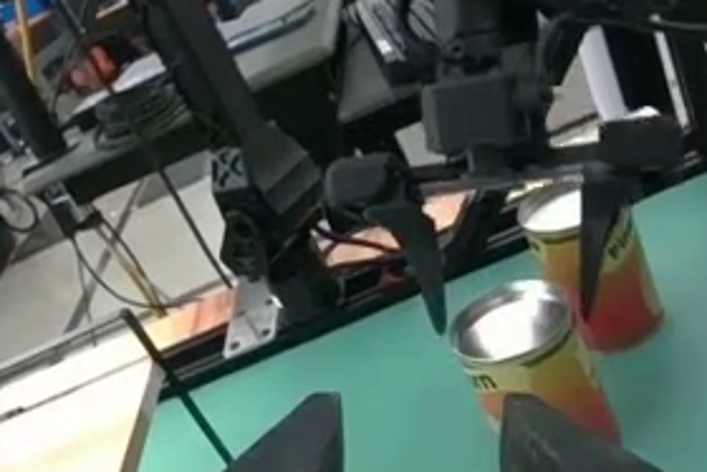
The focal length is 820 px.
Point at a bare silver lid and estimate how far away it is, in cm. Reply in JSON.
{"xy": [511, 324], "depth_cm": 43.5}
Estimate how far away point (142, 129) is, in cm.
105.9
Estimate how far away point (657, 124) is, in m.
0.401
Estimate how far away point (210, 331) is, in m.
0.785
